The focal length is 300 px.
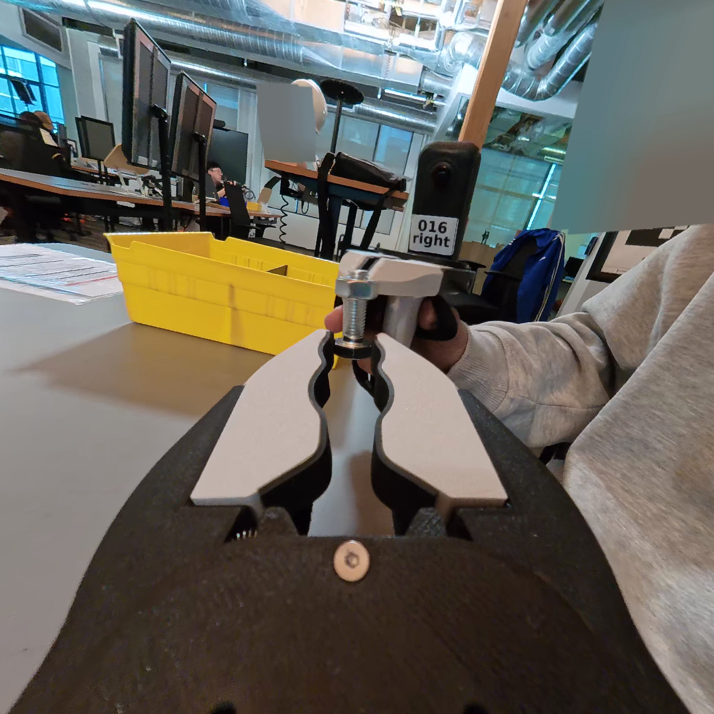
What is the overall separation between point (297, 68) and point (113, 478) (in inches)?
239.93

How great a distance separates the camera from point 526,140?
478.4cm

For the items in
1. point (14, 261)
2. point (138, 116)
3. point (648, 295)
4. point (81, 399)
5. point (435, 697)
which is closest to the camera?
point (435, 697)

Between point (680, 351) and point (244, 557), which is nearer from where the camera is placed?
point (244, 557)

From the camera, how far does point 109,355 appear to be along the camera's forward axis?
12.01 inches

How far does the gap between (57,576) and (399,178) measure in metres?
1.741

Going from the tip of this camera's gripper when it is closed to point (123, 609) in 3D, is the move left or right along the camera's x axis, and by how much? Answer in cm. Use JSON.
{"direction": "left", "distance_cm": 3.6}

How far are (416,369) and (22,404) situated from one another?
297 millimetres

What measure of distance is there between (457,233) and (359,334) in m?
0.167

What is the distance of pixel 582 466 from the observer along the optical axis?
0.248 metres

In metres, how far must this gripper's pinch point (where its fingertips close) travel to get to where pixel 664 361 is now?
0.244

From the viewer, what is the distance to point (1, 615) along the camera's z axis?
12.2cm

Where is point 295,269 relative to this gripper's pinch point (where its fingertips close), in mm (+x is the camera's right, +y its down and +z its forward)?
(-106, -143, 376)

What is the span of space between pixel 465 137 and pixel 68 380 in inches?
118.04

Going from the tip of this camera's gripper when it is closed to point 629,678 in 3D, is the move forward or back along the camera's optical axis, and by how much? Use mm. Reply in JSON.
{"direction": "back", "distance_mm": 103}

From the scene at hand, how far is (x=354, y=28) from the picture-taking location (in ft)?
11.312

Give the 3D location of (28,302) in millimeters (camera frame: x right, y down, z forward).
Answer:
(-406, -67, 370)

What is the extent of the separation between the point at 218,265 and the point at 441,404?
0.317 meters

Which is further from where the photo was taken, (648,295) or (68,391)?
(648,295)

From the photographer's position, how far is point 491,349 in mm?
297

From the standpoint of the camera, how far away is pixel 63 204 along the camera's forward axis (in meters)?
1.805

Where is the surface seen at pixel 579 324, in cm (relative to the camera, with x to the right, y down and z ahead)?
(23.7, -3.4, 31.9)

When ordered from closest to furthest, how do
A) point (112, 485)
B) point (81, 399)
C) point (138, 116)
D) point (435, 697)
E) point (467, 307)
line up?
point (435, 697) → point (112, 485) → point (81, 399) → point (138, 116) → point (467, 307)

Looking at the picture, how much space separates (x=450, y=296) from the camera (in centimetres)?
212.5

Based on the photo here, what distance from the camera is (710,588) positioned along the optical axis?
0.538ft

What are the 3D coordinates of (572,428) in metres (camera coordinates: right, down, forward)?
(0.215, 0.071, 0.299)

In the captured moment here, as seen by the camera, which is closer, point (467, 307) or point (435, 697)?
point (435, 697)
